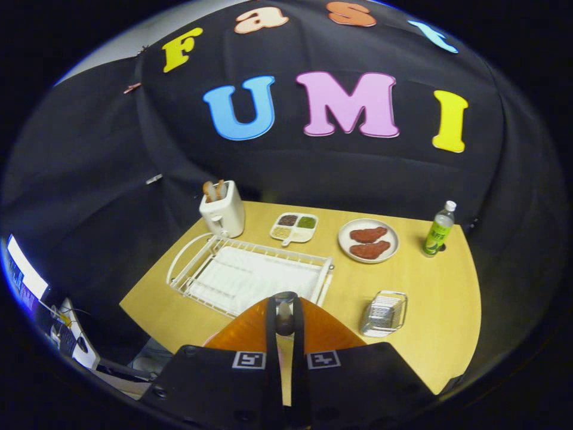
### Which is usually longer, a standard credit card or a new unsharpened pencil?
A new unsharpened pencil is usually longer than a credit card.

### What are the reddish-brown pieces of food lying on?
A round, pale plate

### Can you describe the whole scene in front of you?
A light wooden table holds kitchen items, including a toaster, a rack, a divided dish, a plate of food and a bottle. Behind it hangs a black cloth with large colourful letters on it. Your gripper is at the bottom of the view, in front of something orange.

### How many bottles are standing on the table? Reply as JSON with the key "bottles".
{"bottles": 1}

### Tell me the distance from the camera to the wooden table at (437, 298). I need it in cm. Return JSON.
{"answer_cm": 35.6}

